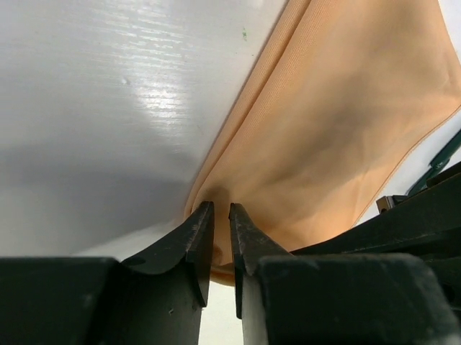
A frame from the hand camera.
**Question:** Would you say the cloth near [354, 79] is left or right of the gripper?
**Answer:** right

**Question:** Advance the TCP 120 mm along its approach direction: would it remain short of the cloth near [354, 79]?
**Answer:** no

